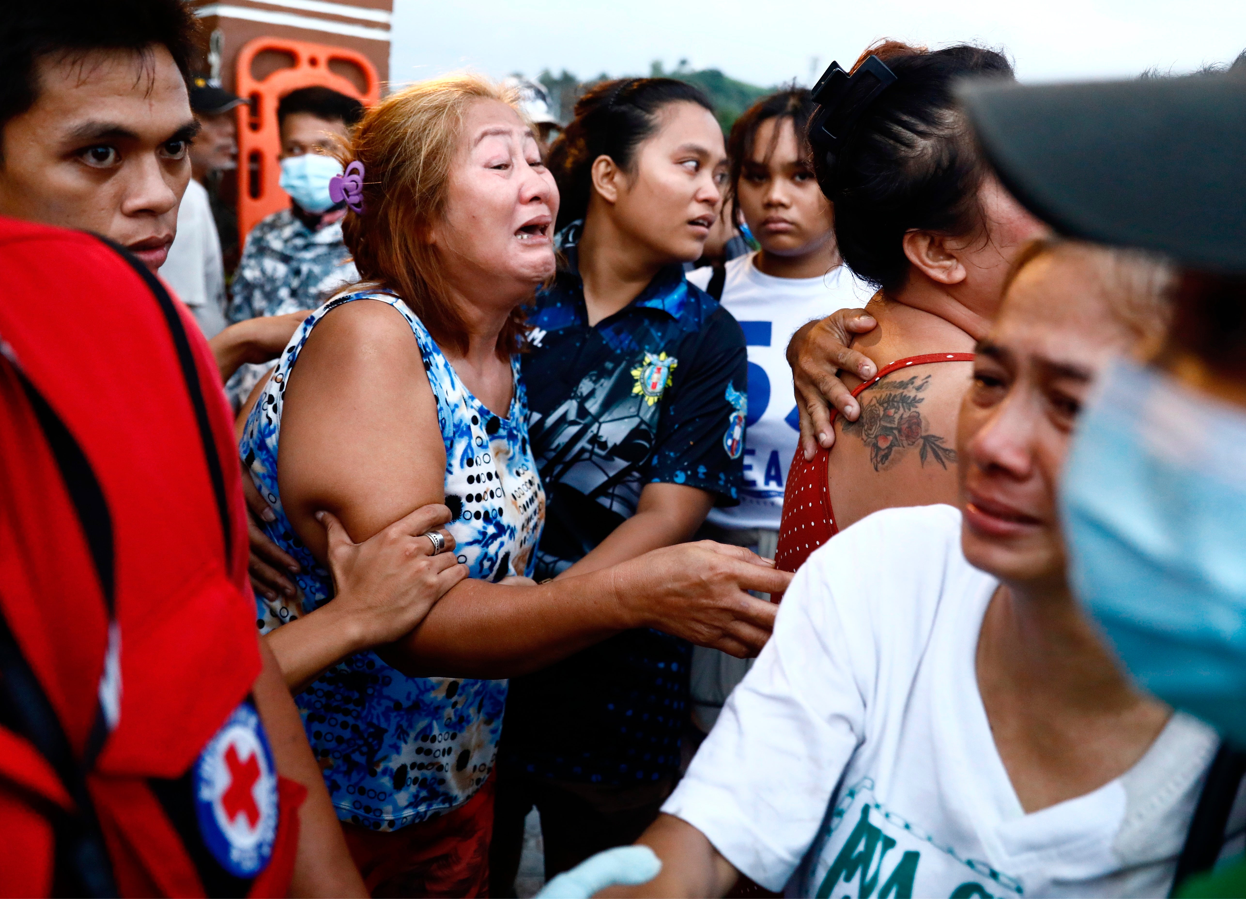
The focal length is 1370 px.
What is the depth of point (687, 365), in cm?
197.2
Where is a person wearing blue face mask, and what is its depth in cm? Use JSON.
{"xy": [298, 229], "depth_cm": 306.5}
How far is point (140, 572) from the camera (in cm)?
102.1
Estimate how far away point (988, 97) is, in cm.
95.1
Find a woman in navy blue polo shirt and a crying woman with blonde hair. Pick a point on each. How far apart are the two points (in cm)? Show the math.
Woman in navy blue polo shirt: at (622, 453), depth: about 192.8 cm
Crying woman with blonde hair: at (452, 468), depth: about 160.0 cm
Difference across the image: about 19.8 cm
Depth difference = 192.8 - 160.0 = 32.8 cm
Distance = sqrt(difference across the image^2 + depth difference^2) = sqrt(19.8^2 + 32.8^2) = 38.3 cm
